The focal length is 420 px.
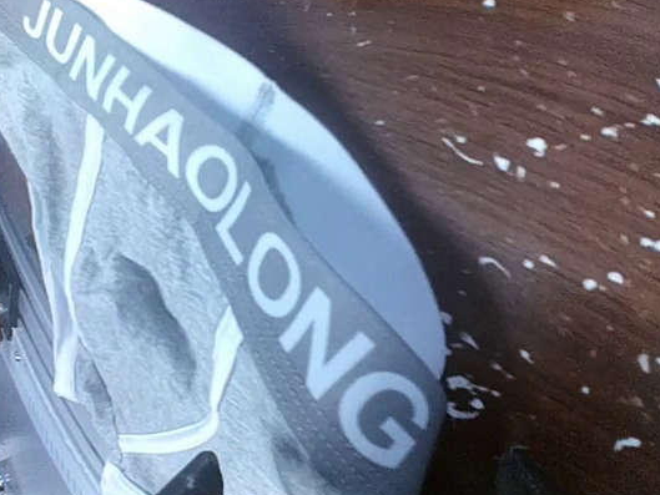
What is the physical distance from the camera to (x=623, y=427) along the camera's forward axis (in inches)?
2.98

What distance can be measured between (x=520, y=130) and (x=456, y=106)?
18 mm

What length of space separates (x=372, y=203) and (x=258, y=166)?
0.135 ft

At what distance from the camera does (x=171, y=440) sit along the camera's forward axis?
16.2cm

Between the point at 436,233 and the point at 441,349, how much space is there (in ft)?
0.097

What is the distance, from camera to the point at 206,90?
0.146 metres

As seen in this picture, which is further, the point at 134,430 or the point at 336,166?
the point at 134,430

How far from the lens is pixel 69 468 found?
0.251 metres

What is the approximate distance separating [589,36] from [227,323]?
0.135 meters

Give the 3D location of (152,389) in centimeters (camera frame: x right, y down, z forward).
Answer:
(-7.7, 6.1, 16.5)

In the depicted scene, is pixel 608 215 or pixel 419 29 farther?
pixel 419 29

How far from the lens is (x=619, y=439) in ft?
0.249

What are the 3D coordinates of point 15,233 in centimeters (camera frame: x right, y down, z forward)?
(-29.3, -1.3, 32.0)

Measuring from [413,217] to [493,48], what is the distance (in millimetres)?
50

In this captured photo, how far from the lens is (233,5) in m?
0.150

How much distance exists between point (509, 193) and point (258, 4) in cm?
11.7

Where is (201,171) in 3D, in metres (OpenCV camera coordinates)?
(-0.041, -0.024, 0.129)

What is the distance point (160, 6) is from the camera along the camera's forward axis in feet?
0.601

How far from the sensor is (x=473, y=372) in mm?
98

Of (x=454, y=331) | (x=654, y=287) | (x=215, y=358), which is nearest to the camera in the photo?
(x=654, y=287)

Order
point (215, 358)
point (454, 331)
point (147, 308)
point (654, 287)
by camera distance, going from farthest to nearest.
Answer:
point (147, 308) → point (215, 358) → point (454, 331) → point (654, 287)

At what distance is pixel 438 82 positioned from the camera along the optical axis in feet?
0.339

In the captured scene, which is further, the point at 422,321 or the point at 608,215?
the point at 422,321
